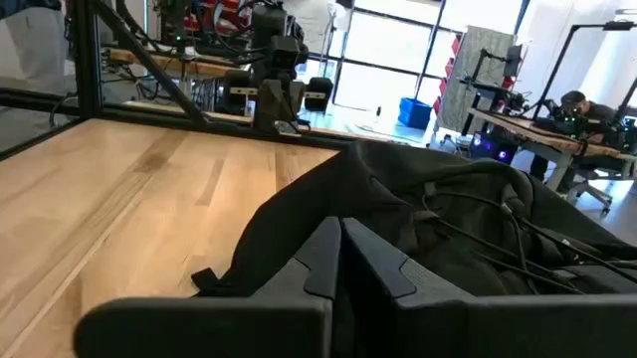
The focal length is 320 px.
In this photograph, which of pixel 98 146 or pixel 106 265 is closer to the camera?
pixel 106 265

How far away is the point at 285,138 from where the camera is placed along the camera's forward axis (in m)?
0.68

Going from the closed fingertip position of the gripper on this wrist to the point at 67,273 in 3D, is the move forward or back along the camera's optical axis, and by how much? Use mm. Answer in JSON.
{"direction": "forward", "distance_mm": 166}

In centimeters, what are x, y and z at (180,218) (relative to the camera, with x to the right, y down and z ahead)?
(-16.0, 4.5, 37.7)

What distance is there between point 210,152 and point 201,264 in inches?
11.02

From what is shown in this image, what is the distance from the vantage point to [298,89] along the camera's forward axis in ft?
1.79

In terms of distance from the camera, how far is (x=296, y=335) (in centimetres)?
3.4

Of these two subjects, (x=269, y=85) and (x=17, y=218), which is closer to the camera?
(x=17, y=218)

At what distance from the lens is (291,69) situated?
0.54 metres

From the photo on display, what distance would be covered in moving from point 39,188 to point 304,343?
0.47 meters

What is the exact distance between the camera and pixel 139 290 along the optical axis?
0.905ft

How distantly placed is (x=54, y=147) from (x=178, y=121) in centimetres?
22.1

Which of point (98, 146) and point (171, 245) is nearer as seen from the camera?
point (171, 245)

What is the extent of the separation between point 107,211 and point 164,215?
6.0 cm

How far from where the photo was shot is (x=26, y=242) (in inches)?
11.75

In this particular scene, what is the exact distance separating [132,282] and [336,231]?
0.868 feet

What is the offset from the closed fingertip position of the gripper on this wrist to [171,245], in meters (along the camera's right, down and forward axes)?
(-0.161, 0.049, 0.224)

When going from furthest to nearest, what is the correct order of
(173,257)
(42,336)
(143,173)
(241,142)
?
(241,142), (143,173), (173,257), (42,336)

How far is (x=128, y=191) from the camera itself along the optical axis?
402 mm

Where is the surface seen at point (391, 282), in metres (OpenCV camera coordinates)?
(0.015, 0.020, 0.063)

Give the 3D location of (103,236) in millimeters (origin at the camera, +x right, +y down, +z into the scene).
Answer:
(-217, 57, 324)

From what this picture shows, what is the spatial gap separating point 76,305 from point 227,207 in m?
0.19

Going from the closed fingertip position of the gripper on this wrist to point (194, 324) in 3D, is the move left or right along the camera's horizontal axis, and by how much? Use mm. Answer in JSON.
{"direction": "left", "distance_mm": 23}

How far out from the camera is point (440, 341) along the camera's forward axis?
4.1 cm

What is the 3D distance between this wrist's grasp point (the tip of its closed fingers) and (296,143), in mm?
582

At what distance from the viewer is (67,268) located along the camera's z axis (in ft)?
0.92

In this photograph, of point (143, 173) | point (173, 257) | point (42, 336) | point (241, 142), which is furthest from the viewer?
point (241, 142)
